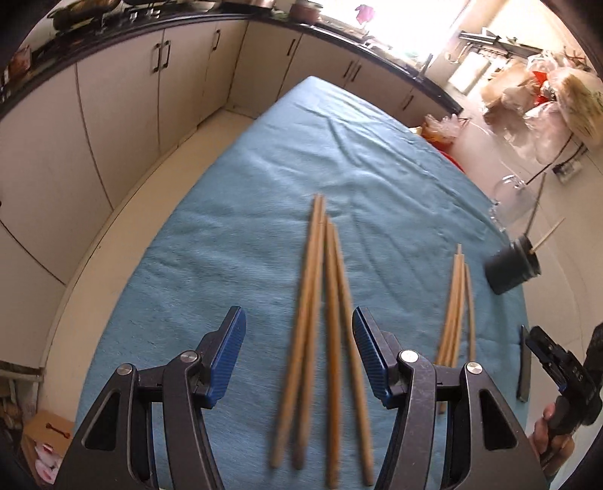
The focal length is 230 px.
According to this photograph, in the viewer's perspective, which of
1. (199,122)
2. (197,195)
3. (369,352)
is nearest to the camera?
(369,352)

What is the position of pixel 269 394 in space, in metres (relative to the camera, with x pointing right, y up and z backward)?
(-0.020, -0.094, -0.130)

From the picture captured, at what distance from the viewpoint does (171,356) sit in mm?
120

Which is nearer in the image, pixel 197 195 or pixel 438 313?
pixel 197 195

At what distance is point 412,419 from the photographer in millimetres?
46

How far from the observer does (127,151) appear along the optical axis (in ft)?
2.267

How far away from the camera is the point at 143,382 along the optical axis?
6.0cm

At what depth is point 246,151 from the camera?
22.9 centimetres

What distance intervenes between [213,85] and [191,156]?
480mm

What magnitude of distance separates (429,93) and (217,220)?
4.975 ft

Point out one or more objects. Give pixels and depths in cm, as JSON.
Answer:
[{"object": "blue cloth", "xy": [226, 226], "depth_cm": 17.8}]

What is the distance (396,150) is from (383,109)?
3.742 feet

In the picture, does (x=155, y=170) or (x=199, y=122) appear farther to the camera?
(x=199, y=122)

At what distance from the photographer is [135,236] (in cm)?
82.8

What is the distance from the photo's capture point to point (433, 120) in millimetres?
1000

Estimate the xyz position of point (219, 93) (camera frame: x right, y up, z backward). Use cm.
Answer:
(-52.7, 104.4, -120.7)

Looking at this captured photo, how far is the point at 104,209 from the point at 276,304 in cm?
97.9

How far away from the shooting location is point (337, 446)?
0.119m
